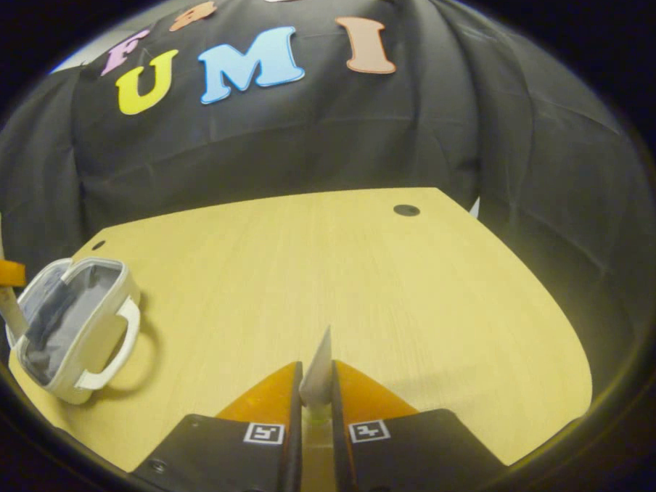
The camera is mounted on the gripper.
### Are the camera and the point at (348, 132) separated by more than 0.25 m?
yes

